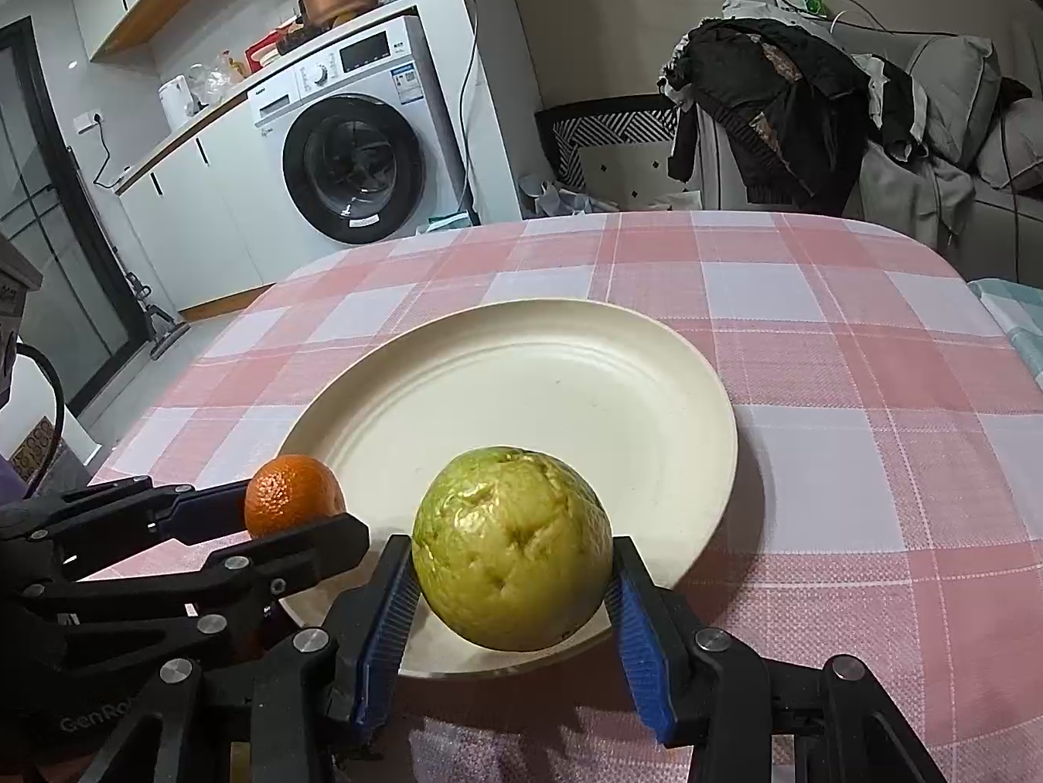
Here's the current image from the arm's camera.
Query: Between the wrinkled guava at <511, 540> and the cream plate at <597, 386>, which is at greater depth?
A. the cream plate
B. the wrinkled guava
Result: A
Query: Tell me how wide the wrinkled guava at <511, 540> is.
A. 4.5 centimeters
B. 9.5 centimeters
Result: A
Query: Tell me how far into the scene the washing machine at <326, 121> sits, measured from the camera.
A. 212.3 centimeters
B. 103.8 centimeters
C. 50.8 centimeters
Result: B
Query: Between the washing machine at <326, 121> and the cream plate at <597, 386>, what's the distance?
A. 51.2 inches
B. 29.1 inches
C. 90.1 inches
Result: A
